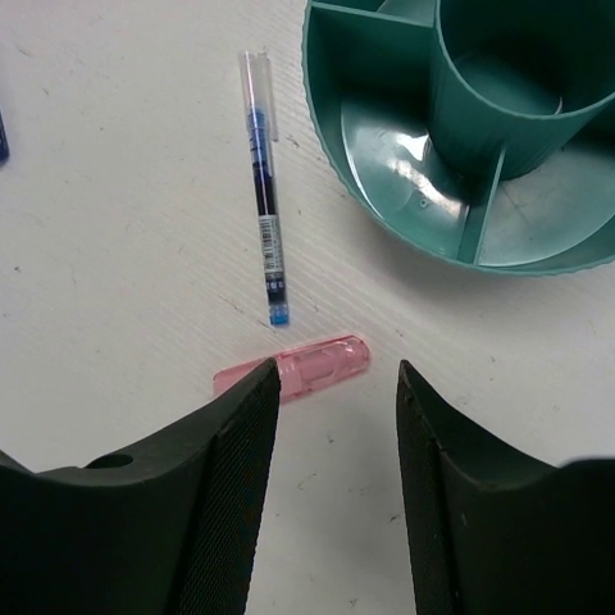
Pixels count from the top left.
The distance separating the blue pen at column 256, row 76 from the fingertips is 187 millimetres.
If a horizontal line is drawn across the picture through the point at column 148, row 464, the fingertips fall above it.
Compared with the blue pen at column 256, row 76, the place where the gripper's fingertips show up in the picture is lower.
